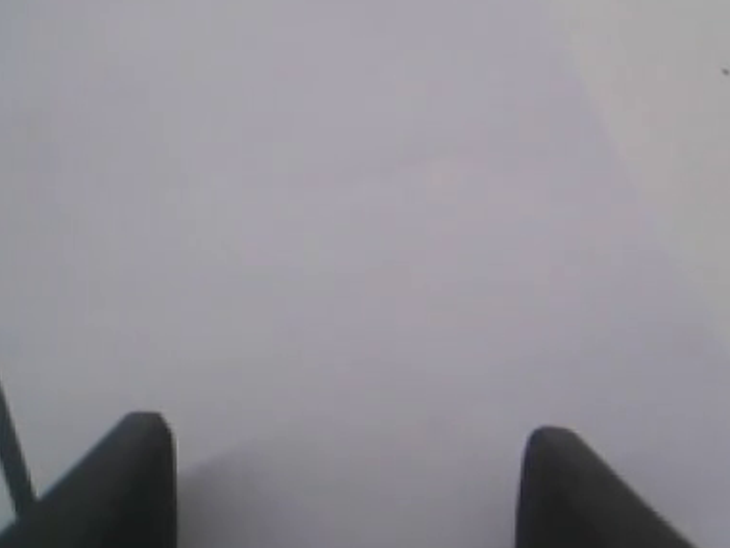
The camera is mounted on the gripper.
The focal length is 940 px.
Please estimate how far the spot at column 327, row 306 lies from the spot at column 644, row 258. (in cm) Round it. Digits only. 5
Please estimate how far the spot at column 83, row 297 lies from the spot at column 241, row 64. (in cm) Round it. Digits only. 5
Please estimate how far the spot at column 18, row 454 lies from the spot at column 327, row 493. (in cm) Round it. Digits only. 4
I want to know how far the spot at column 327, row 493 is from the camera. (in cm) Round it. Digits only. 13
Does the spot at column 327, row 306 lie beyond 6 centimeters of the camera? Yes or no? yes
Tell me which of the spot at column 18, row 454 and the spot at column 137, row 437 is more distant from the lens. spot at column 18, row 454
